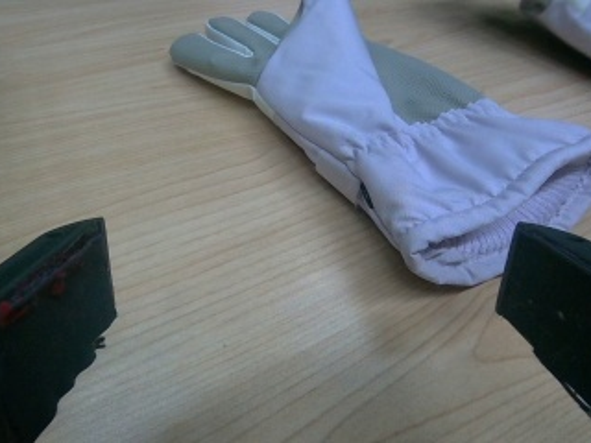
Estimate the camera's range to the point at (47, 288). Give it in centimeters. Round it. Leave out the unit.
6
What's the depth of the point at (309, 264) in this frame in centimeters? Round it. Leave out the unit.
16
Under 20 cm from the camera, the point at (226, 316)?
yes
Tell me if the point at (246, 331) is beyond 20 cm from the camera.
no
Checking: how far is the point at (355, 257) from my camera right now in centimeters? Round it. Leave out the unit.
16
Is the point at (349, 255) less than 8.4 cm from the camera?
no
